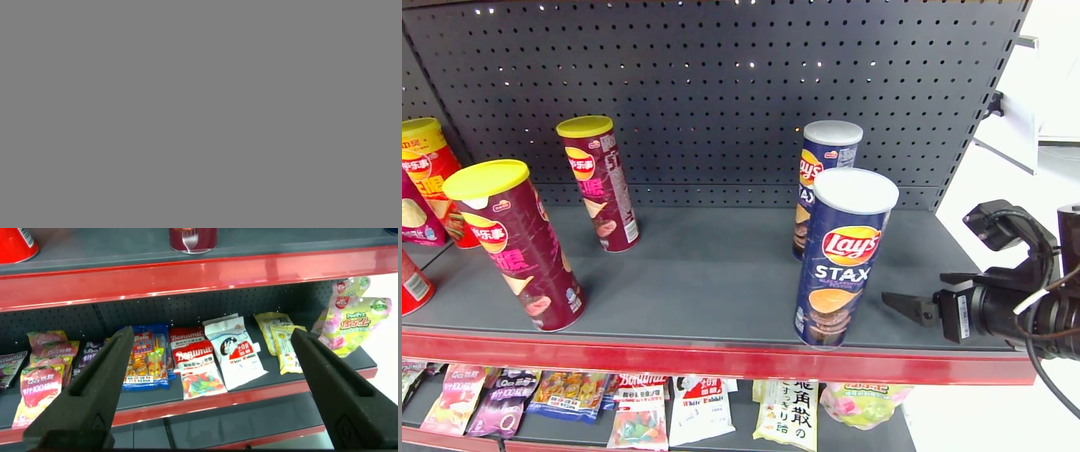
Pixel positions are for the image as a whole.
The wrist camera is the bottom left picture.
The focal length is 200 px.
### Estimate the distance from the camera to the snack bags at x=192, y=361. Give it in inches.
about 23.9 in

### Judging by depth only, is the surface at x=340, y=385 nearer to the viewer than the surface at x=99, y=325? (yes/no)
yes

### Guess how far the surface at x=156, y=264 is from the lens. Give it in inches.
about 9.7 in

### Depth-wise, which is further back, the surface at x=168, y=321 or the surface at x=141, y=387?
the surface at x=168, y=321

